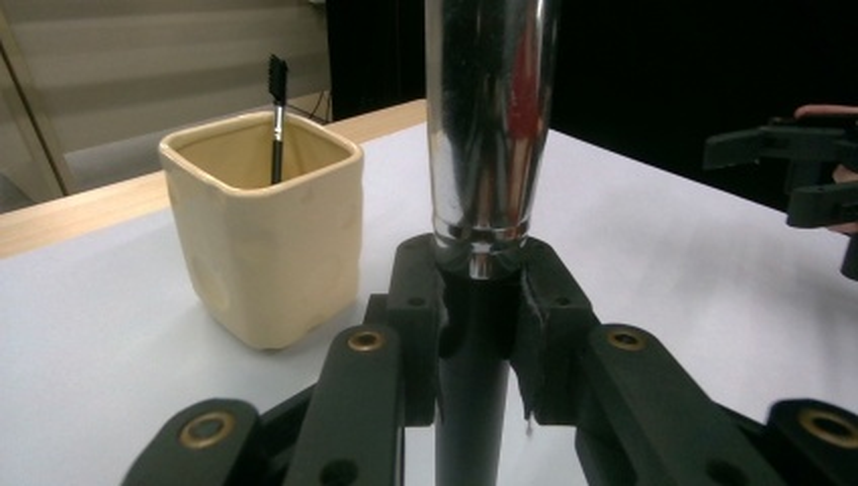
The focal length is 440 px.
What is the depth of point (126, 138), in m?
1.305
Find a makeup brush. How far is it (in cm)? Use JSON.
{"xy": [278, 67], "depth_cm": 24.8}
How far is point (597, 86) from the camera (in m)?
0.975
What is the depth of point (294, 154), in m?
0.269
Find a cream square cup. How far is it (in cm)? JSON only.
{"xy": [270, 237], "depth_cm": 19.9}
